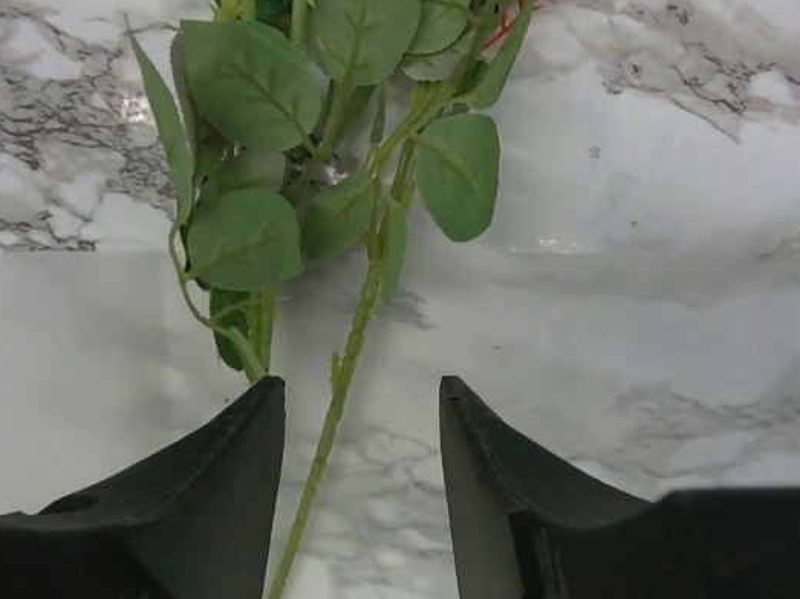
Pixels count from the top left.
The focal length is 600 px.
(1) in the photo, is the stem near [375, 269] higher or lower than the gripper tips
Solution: higher
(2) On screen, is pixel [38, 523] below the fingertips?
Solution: yes
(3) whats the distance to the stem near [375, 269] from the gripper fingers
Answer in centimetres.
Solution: 5.6 cm
